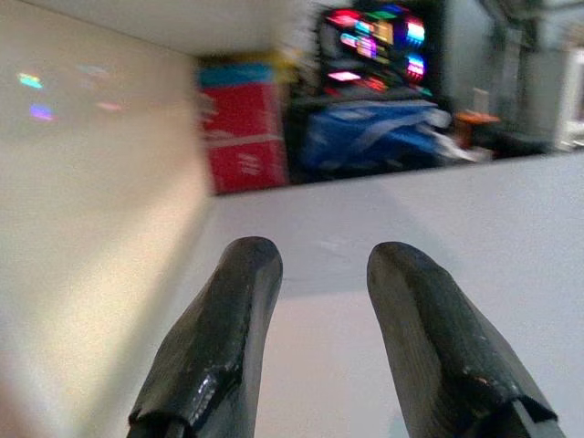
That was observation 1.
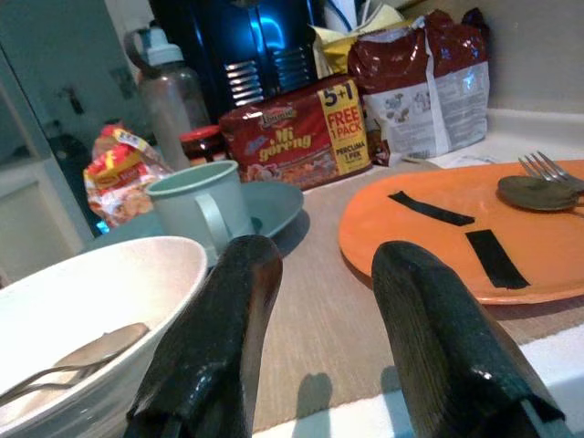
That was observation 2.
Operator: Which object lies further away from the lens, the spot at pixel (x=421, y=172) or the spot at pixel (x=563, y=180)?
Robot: the spot at pixel (x=421, y=172)
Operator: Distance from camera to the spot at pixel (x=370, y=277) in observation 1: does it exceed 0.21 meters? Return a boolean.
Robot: false
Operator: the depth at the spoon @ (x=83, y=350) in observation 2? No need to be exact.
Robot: 0.21 meters
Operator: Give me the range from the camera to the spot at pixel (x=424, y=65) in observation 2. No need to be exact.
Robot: 0.44 meters
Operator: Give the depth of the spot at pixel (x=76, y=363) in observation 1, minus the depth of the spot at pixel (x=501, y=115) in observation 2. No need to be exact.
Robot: -0.25 meters
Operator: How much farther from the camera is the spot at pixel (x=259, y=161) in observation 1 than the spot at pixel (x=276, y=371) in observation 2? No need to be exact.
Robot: 0.58 meters
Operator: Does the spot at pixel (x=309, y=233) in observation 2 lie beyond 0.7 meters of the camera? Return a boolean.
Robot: false
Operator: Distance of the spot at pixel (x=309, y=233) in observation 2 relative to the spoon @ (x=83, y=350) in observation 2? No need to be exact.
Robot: 0.20 meters
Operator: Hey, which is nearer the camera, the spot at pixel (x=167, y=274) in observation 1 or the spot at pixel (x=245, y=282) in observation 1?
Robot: the spot at pixel (x=245, y=282) in observation 1
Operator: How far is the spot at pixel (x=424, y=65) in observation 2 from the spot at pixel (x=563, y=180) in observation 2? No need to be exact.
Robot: 0.22 meters
